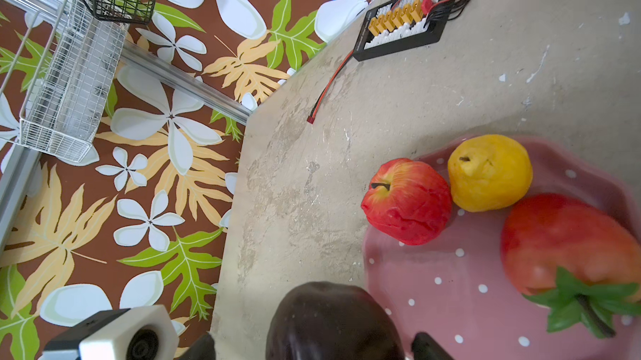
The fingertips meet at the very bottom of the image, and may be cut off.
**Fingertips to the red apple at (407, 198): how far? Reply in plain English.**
The distance from the fingertips to the red apple at (407, 198) is 5.4 inches.

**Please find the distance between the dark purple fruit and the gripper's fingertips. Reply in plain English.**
Right now, the dark purple fruit is 0.5 inches from the gripper tips.

